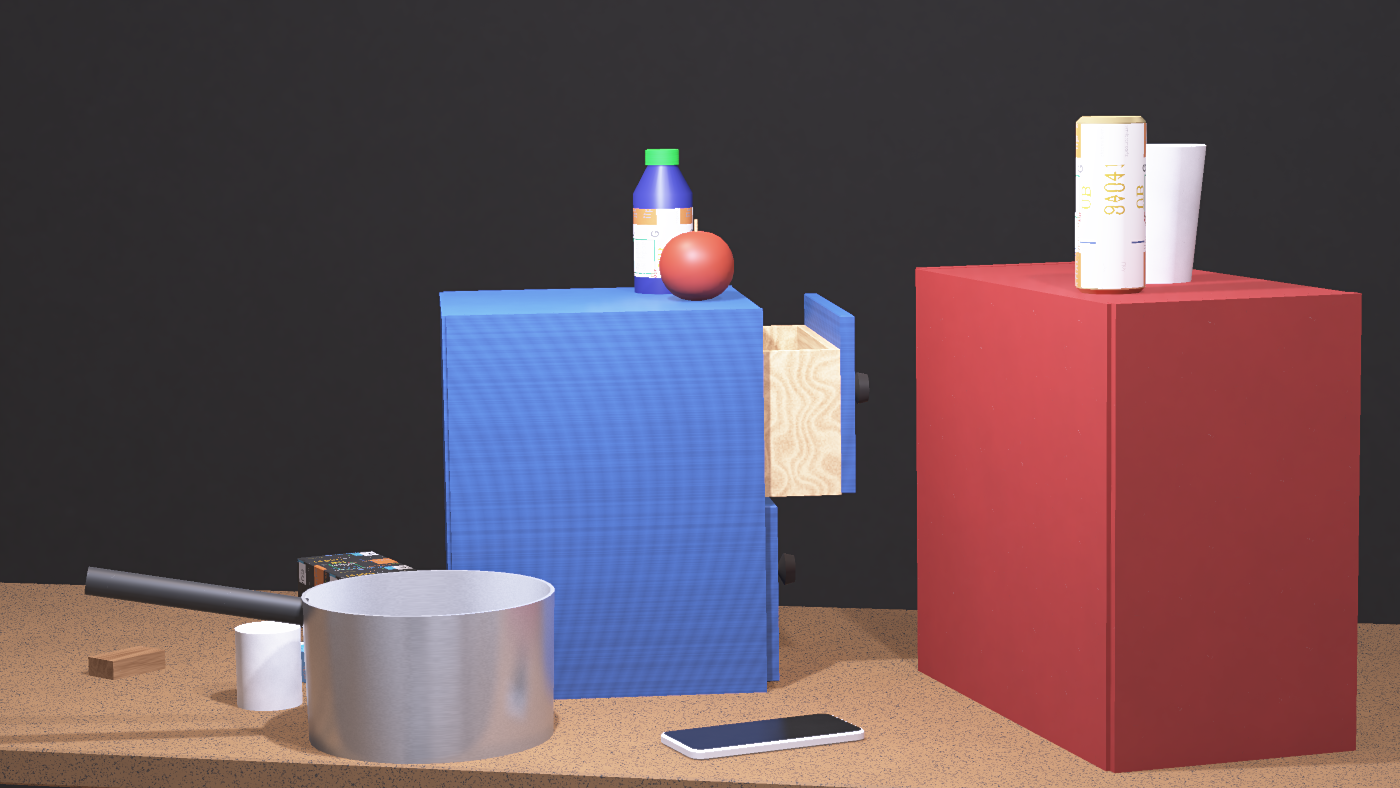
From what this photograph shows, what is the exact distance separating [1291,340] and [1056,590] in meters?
0.263

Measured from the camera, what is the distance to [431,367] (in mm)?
5125

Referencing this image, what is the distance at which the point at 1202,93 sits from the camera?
16.251ft

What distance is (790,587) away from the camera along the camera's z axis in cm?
511.5

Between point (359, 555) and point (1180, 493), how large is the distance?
91.6cm

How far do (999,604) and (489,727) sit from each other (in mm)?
428

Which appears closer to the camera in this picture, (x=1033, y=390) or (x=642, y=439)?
(x=1033, y=390)

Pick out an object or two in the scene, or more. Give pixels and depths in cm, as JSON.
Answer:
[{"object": "cup", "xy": [1172, 210], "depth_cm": 230.4}, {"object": "phone", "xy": [761, 736], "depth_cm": 227.4}]

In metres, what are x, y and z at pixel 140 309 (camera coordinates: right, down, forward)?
(-0.986, -0.149, 5.158)

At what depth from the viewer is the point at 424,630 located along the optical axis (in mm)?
2221

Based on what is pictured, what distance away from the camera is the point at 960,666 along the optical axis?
245.0cm

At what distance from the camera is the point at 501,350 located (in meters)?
2.413

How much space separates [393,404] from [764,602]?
2.749 meters

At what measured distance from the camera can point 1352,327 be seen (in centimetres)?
219.6

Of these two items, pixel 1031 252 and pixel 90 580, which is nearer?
pixel 90 580

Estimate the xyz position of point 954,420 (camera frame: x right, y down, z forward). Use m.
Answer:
(0.212, 0.022, 2.436)

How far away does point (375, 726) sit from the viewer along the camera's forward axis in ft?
7.342

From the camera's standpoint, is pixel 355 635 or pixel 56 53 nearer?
pixel 355 635
